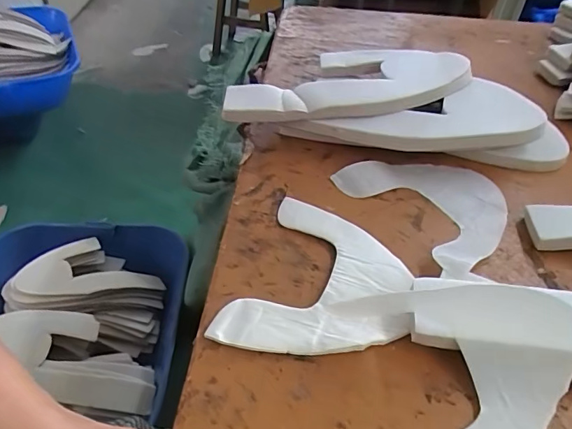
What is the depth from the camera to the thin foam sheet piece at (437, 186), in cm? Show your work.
Edge pixels: (351, 164), (489, 281)
Actual size parallel to the image plane ≈ 21.2 cm
Size in the image = √((489 − 351)² + (281 − 164)²) = 181 px
Focal length ≈ 440 px
Distance from the camera = focal length × actual size ÷ size in the image = 440 × 21.2 ÷ 181 = 51.5 cm
